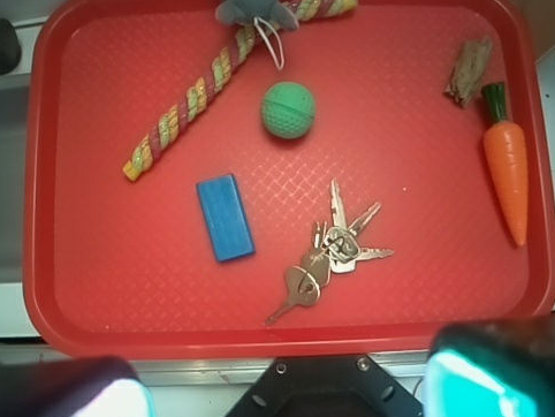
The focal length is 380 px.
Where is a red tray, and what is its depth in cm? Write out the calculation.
Position in the image: (93, 300)
Endpoints: (27, 177), (545, 154)
Size in pixels = sqrt((545 - 27)^2 + (177 - 154)^2) = 519 px
Physical size ≈ 42.2 cm
Depth = focal length * physical size / size in pixels = 380 * 42.2 / 519 = 30.9 cm
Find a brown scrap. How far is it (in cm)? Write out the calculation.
Position in the image: (470, 70)
Endpoints: (457, 104), (481, 39)
Size in pixels = sqrt((481 - 457)^2 + (104 - 39)^2) = 69 px
Physical size ≈ 5.9 cm
Depth = focal length * physical size / size in pixels = 380 * 5.9 / 69 = 32.5 cm
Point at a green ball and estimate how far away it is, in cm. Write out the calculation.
Position in the image: (287, 110)
Endpoints: (287, 82), (287, 138)
Size in pixels = 138 - 82 = 56 px
Physical size ≈ 4.3 cm
Depth = focal length * physical size / size in pixels = 380 * 4.3 / 56 = 29.2 cm
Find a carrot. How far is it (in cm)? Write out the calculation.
Position in the image: (506, 168)
Endpoints: (492, 83), (524, 244)
Size in pixels = sqrt((524 - 492)^2 + (244 - 83)^2) = 164 px
Physical size ≈ 13.5 cm
Depth = focal length * physical size / size in pixels = 380 * 13.5 / 164 = 31.3 cm
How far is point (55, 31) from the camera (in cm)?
31.0
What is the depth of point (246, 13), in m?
0.29
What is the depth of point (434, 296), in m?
0.31
